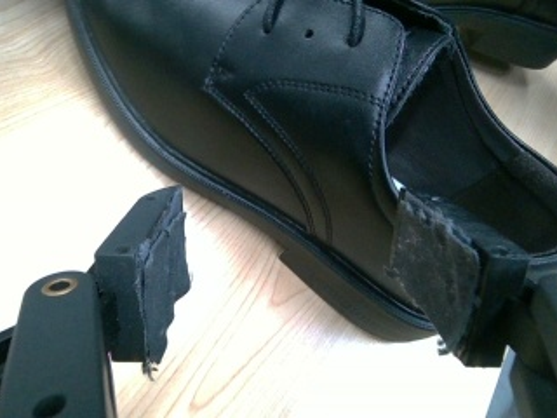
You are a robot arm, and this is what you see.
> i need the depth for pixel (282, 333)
About 183 mm from the camera.
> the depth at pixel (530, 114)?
The depth is 344 mm.
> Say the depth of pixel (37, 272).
152 mm from the camera.
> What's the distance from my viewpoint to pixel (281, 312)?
Roughly 187 mm.
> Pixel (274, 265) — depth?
I'd estimate 195 mm.
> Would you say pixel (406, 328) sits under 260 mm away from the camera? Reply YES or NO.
YES
